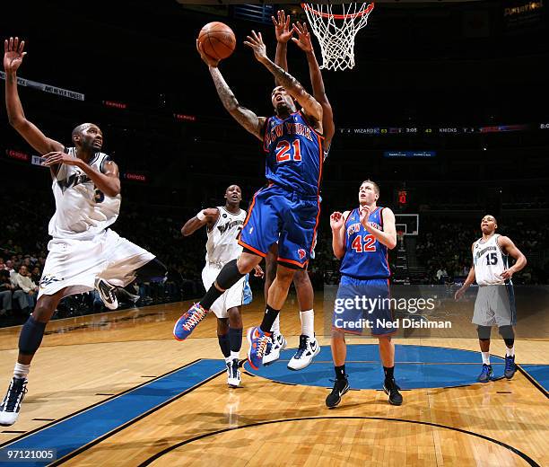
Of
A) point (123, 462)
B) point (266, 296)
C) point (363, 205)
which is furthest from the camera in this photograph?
point (363, 205)

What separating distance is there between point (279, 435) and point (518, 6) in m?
29.1

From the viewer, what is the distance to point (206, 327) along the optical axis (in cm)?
1243

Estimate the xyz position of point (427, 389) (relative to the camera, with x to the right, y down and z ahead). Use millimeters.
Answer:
(1631, 1660, 6027)

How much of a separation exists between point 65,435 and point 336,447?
2.02 metres

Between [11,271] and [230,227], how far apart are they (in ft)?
24.5

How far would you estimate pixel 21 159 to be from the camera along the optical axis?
2095 centimetres

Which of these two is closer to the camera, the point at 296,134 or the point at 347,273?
the point at 296,134

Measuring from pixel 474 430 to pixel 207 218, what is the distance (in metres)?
3.33

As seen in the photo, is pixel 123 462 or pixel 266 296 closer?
pixel 123 462

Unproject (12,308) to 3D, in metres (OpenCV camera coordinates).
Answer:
(-5.48, 1.56, 11.80)

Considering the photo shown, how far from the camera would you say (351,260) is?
550 centimetres

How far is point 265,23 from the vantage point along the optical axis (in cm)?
2553

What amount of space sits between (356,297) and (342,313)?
0.20 metres

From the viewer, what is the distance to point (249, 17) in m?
24.3

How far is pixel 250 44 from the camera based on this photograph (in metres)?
4.04

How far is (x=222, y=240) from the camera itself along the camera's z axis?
6.38 meters

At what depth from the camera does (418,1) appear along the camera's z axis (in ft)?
22.9

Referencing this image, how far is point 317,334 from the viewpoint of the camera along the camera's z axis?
1100 cm

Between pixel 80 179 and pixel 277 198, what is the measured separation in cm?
148

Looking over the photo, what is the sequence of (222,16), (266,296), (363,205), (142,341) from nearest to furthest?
1. (266,296)
2. (363,205)
3. (142,341)
4. (222,16)

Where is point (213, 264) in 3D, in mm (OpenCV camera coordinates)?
(-693, 354, 6469)

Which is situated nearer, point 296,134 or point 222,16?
point 296,134
